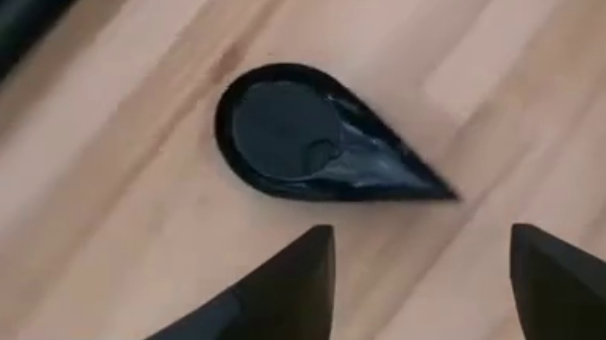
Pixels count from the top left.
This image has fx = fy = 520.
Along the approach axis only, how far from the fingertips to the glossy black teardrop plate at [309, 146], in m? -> Around 0.085 m.
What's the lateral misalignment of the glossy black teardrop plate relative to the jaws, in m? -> 0.036 m to the left.
